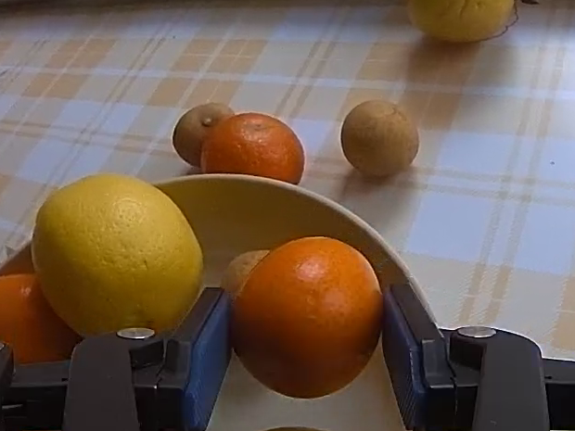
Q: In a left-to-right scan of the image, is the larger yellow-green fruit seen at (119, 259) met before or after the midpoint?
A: Before
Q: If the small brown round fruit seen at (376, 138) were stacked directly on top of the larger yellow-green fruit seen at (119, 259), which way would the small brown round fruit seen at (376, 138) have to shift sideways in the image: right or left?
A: Left
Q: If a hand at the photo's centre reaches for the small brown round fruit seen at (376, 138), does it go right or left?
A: Right
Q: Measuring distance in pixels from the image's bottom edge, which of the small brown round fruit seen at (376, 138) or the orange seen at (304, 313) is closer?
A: The orange
